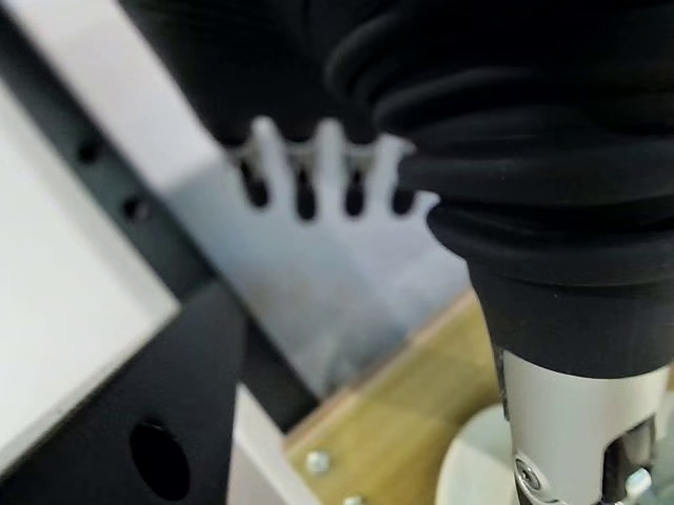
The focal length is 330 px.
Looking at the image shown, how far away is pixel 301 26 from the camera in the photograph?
6.8cm

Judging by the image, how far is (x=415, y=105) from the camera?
68 mm

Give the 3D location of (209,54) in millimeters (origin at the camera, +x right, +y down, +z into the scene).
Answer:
(-32, -52, 79)

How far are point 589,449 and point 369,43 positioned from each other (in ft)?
0.41

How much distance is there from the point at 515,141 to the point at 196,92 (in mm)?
83

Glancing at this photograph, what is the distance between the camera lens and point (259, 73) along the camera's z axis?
0.09 meters

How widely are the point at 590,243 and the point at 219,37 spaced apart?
3.56 inches

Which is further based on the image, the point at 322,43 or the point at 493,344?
the point at 493,344

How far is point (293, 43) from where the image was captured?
74mm

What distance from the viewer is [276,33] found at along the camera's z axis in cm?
7.2

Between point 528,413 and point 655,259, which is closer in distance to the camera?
point 655,259

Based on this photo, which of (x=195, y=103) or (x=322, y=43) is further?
(x=195, y=103)

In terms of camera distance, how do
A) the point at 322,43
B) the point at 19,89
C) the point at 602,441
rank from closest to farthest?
the point at 322,43 < the point at 602,441 < the point at 19,89

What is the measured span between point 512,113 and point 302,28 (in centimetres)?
4.5

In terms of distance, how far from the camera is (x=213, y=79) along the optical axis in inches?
3.46

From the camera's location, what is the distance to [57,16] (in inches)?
8.68

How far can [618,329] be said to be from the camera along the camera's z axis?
7.7cm

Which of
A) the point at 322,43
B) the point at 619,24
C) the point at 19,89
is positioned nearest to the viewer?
the point at 619,24

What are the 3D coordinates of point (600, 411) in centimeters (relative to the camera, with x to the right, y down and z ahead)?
(7.0, 3.8, 9.0)

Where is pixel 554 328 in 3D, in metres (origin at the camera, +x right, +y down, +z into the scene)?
(0.053, 0.014, 0.083)

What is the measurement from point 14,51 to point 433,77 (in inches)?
12.05

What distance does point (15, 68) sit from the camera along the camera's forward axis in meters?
0.22
